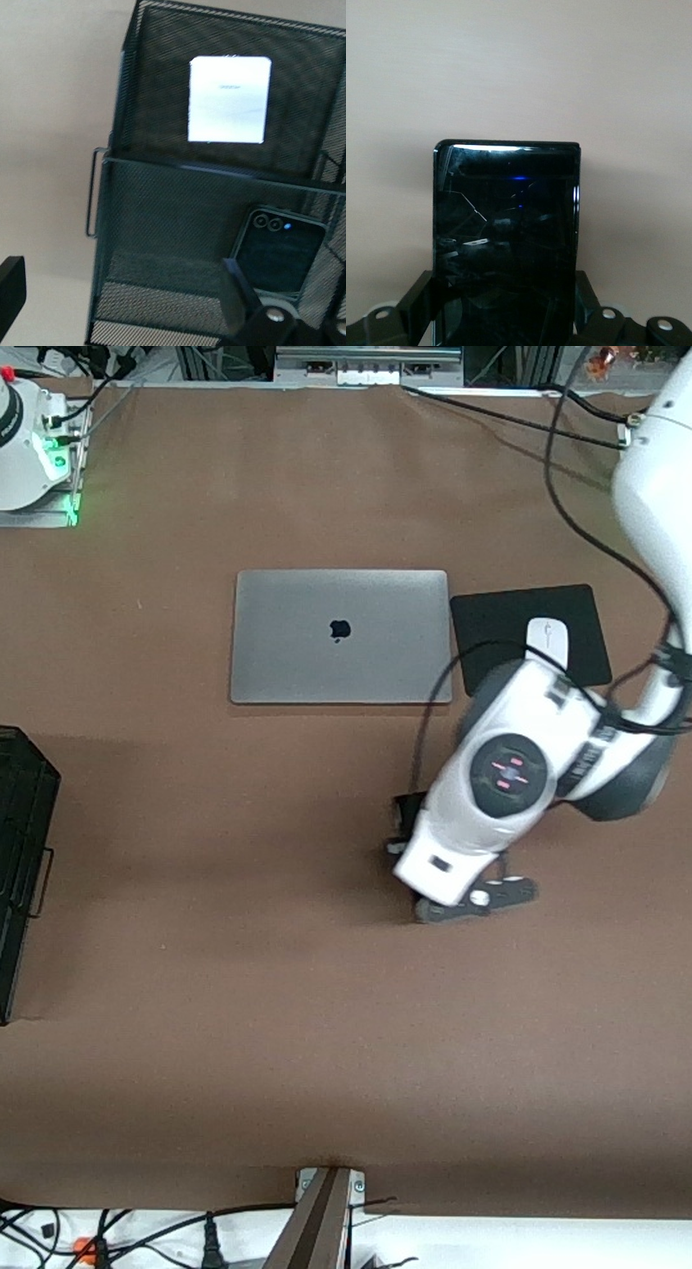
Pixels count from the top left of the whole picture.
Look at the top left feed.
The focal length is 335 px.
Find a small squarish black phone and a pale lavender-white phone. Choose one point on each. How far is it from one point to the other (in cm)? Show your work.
Small squarish black phone: at (276, 253), depth ~ 30.3 cm
Pale lavender-white phone: at (230, 98), depth ~ 32.1 cm
Gap across the image ~ 14.8 cm
Depth gap = 32.1 - 30.3 = 1.8 cm
Straight-line distance = sqrt(gap across the image**2 + depth gap**2) = sqrt(14.8**2 + 1.8**2) = 14.9 cm
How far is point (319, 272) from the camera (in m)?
0.36
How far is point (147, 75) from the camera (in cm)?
40.1
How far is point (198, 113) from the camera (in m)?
0.33
